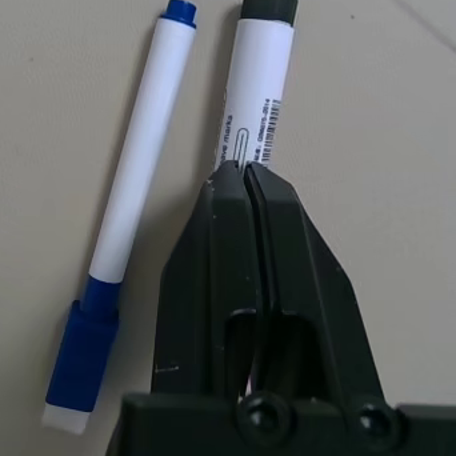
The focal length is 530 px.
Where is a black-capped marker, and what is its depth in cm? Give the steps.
Pixel: (258, 90)
Opposite edges: (229, 76), (283, 85)
Size in pixels = √((283 - 229)² + (85 - 76)²) = 55 px
True size ≈ 1.4 cm
Depth = focal length · true size / size in pixels = 530 · 1.4 / 55 = 13.5 cm
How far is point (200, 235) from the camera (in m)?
0.096
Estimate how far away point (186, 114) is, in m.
0.139
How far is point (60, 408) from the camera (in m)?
0.140
